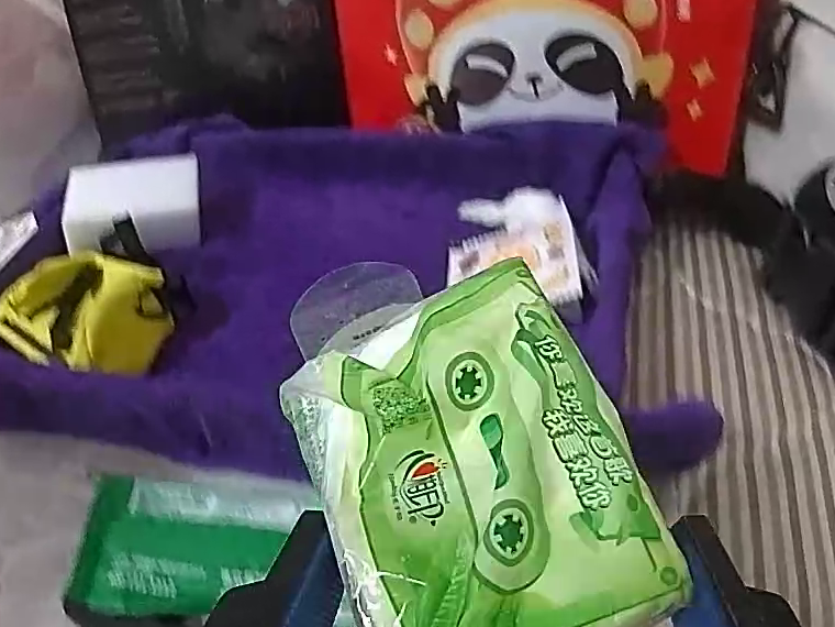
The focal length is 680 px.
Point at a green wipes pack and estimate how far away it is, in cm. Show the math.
Position in the image: (500, 537)
Opposite edges: (340, 560), (622, 430)
Size in the image = sqrt((622 - 340)**2 + (560 - 430)**2) = 311 px
Actual size ~ 5.0 cm
Distance from the camera = focal length * actual size / size in the image = 680 * 5.0 / 311 = 10.9 cm
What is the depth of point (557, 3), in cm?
31.6
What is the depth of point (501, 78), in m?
0.349
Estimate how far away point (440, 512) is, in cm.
10.4
